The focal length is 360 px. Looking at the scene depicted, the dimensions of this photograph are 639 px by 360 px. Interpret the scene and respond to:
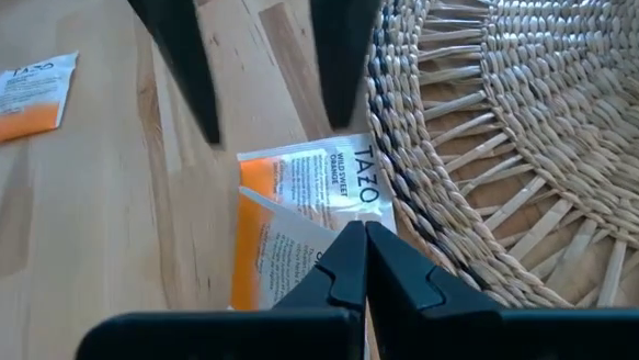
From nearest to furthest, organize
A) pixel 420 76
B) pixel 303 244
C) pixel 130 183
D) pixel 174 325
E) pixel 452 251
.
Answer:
pixel 174 325, pixel 452 251, pixel 303 244, pixel 420 76, pixel 130 183

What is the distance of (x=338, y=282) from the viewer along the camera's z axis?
2.68 inches

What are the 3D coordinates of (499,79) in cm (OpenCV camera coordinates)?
(9.7, -5.4, 18.6)

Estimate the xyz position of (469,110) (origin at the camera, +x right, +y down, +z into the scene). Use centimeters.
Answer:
(8.0, -3.7, 18.5)

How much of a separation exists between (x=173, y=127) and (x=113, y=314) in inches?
4.51

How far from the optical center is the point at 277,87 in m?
0.230

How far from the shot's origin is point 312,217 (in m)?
0.179

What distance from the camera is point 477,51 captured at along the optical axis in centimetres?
19.9

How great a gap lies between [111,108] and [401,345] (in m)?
0.267

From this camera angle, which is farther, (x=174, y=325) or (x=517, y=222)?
(x=517, y=222)

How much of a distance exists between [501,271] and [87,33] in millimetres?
366

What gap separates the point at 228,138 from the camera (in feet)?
0.724

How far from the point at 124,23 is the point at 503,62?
11.83 inches

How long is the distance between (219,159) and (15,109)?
18.7 cm

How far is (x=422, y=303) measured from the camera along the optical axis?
61 millimetres

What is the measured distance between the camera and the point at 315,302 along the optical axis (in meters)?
0.061

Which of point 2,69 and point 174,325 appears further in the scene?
point 2,69

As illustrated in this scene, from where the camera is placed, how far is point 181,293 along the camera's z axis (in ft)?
0.598

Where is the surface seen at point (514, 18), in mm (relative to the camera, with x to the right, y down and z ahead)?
(115, -95, 203)

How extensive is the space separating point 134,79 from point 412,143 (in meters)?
0.213

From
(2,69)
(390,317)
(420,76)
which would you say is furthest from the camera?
(2,69)

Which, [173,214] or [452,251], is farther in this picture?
[173,214]

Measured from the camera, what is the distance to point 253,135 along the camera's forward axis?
21.7cm
